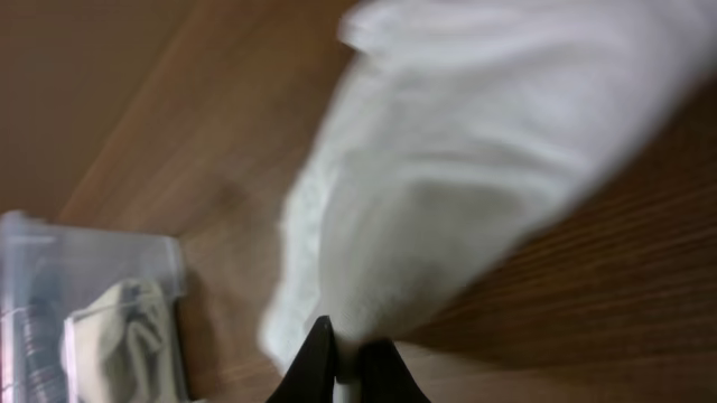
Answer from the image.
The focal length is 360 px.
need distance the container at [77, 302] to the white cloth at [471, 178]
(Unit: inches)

12.6 inches

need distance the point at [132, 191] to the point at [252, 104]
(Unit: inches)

10.6 inches

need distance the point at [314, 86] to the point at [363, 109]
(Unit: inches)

2.4 inches

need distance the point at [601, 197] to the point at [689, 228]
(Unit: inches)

1.2 inches

